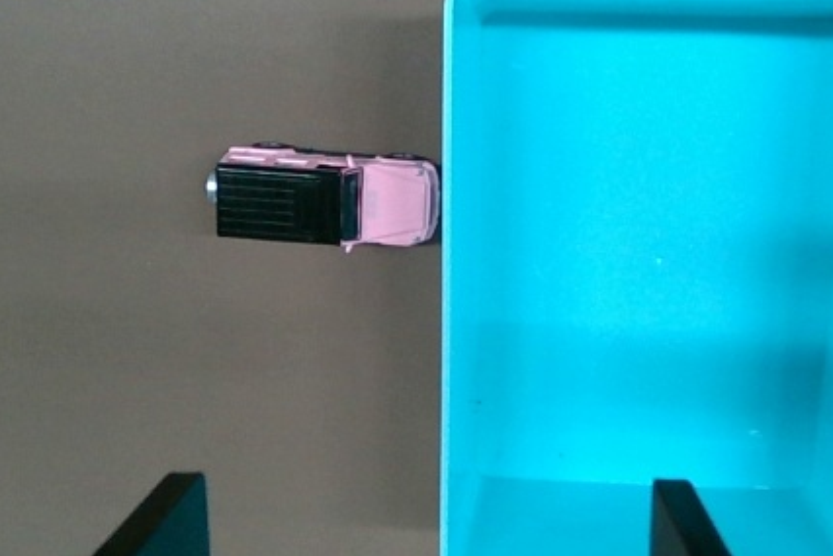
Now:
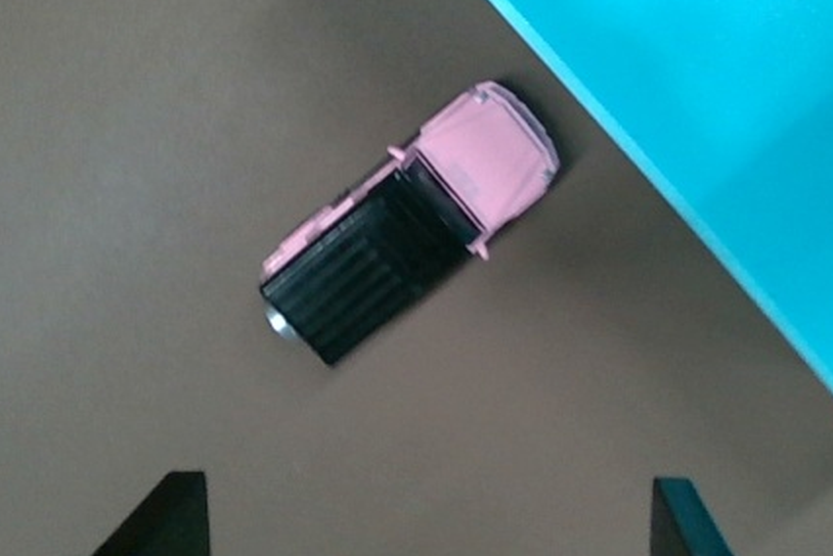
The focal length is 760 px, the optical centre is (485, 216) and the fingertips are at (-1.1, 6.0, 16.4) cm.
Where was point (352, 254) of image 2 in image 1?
[280, 191]
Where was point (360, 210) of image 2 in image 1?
[304, 174]
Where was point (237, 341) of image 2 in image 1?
[180, 168]
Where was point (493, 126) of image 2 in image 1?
[410, 191]
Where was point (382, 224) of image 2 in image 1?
[308, 190]
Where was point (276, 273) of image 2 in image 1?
[233, 164]
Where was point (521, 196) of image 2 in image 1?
[393, 238]
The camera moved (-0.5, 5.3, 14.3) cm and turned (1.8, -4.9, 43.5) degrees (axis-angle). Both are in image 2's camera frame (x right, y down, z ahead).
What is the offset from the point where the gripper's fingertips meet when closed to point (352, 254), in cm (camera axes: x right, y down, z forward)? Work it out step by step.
Same point in image 1: (280, 191)
Lens distortion: small
With the camera's turn undone = (280, 191) rotated by (-1.8, 4.9, -43.5) degrees = (389, 335)
Disparity in y = 335 - 254 = 81 px
Pixels from centre = 335 - 216 = 119 px
Depth = (focal length * move down - pixels from centre * move ahead) / disparity = (760 * 5.3 - 119 * 14.3) / 81 = (4028 - 1701.7) / 81 = 2326.3 / 81 = 28.7 cm
Right of the camera = (x - centre x) * depth / focal length = (352 - 485) * 28.7 / 760 = -5.0 cm
Down from the camera = (y - centre y) * depth / focal length = (254 - 216) * 28.7 / 760 = 1.4 cm
From the fingertips = (right, down, depth) - fingertips = (-5.0, 1.4, 28.7) - (-1.1, 6.0, 16.4) = (-3.9, -4.6, 12.3) cm
Between the fingers? no
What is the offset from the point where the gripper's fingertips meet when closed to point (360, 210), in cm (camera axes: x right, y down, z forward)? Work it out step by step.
Same point in image 1: (304, 174)
Lens distortion: small
With the camera's turn undone = (304, 174) rotated by (-1.8, 4.9, -43.5) degrees = (394, 307)
Disparity in y = 307 - 210 = 97 px
Pixels from centre = 307 - 216 = 91 px
Depth = (focal length * move down - pixels from centre * move ahead) / disparity = (760 * 5.3 - 91 * 14.3) / 97 = (4028 - 1301.3) / 97 = 2726.7 / 97 = 28.1 cm
Right of the camera = (x - centre x) * depth / focal length = (360 - 485) * 28.1 / 760 = -4.6 cm
Down from the camera = (y - centre y) * depth / focal length = (210 - 216) * 28.1 / 760 = -0.2 cm
From the fingertips = (right, down, depth) - fingertips = (-4.6, -0.2, 28.1) - (-1.1, 6.0, 16.4) = (-3.5, -6.2, 11.7) cm
Between the fingers? no
